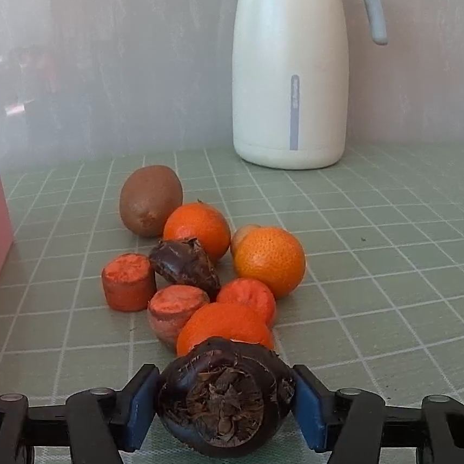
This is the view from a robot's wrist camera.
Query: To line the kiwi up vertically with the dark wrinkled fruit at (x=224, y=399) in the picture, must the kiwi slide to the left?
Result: no
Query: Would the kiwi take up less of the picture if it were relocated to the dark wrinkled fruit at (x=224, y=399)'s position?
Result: no
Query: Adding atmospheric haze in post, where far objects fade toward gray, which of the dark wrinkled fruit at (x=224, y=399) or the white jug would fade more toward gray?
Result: the white jug
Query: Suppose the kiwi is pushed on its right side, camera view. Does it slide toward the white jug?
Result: no
